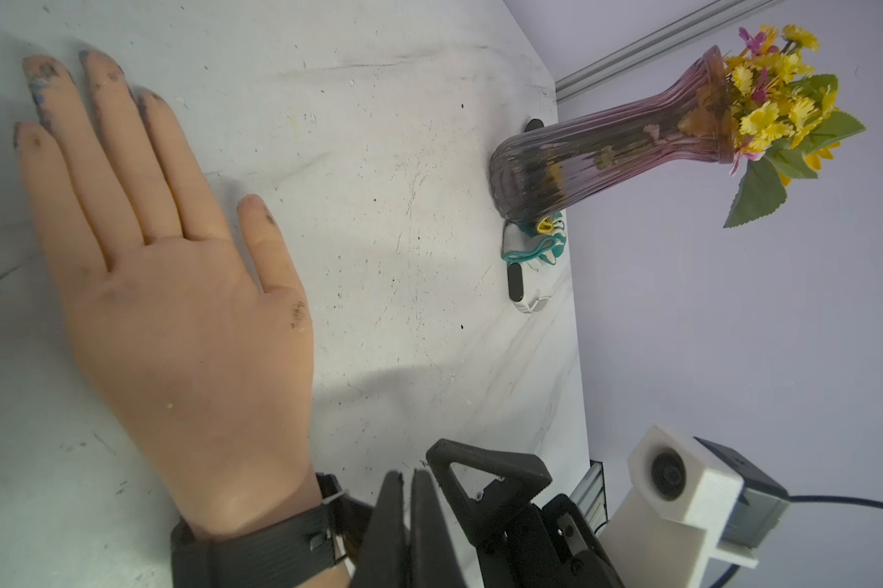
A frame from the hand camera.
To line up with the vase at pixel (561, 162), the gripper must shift right.
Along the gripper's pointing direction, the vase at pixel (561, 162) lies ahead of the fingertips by 0.349 m.
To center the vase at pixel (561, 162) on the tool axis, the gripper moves 0.173 m right and 0.042 m up.
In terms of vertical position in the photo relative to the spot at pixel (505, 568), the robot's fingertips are further up.
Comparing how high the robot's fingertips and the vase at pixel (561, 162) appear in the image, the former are lower.
